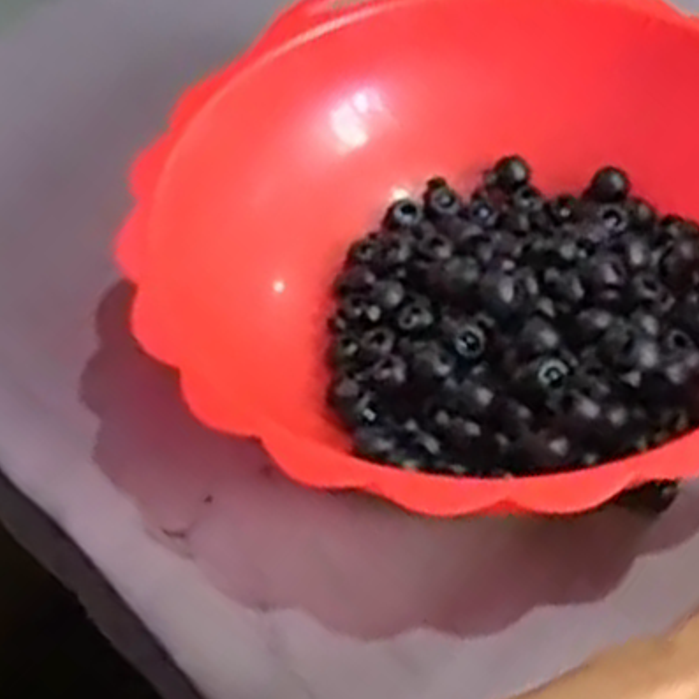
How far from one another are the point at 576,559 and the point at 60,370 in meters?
0.211

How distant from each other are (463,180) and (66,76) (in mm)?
189

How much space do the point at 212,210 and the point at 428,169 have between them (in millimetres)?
103

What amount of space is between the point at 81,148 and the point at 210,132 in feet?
0.389

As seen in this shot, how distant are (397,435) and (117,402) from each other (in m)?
0.111

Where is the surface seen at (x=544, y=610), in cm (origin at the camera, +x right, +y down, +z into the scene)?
(6.4, 8.6, 42.7)

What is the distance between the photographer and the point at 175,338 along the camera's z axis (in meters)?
0.439

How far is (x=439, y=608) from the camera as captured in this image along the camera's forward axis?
435 millimetres

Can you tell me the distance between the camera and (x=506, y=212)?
52.9 centimetres

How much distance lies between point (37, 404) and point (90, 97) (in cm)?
16.0

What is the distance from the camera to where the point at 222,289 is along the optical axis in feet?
1.532

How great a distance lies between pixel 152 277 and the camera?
0.447 metres

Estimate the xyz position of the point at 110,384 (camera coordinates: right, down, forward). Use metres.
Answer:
(-0.088, 0.014, 0.507)

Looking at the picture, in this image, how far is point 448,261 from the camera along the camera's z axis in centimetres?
49.4

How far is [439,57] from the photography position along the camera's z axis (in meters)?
0.520

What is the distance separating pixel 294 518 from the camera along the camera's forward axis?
18.15 inches

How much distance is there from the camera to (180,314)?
17.65 inches

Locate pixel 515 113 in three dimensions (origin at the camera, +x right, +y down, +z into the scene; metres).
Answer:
(0.066, -0.094, 0.527)
